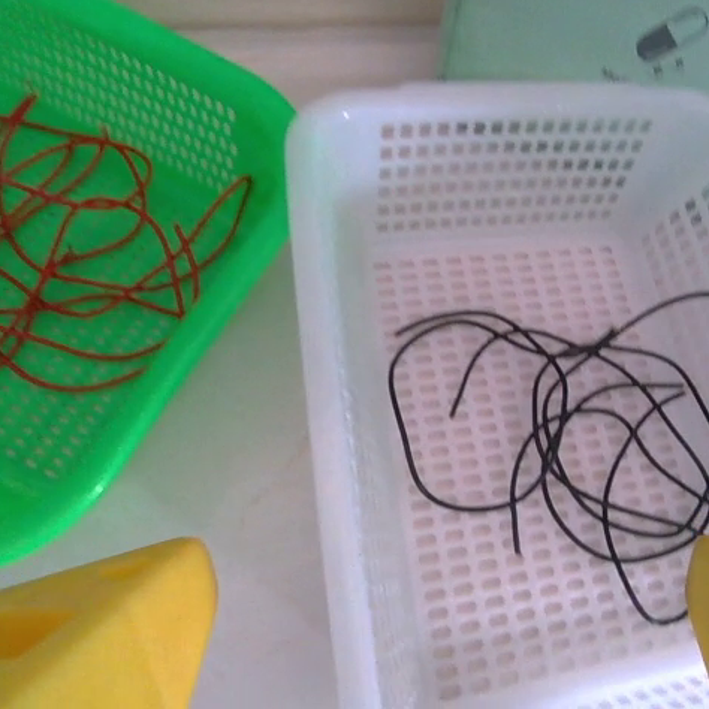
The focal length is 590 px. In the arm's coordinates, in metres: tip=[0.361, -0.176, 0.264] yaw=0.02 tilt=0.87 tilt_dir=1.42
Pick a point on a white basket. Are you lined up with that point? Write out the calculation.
White basket: at (313, 290)
Spot straight below the gripper: (376, 590)
Offset right in the picture: about -0.033 m
Offset up in the picture: about 0.120 m
Picture right, in the arm's axes = (cos(yaw), sin(yaw)) = (cos(0.02), sin(0.02)) = (1.000, 0.020)
Picture up, in the arm's axes = (-sin(yaw), cos(yaw)) = (-0.020, 1.000)
Move = offset right * picture right + offset up * picture up = -0.033 * (1.000, 0.020) + 0.120 * (-0.020, 1.000) = (-0.035, 0.119) m
Goal = tip + move = (0.361, -0.176) + (-0.035, 0.119) = (0.326, -0.057) m
Length of the move = sqrt((-0.035)^2 + 0.119^2) = 0.124 m
Lined up (within 0.02 m)? 0.124 >= 0.02, so no
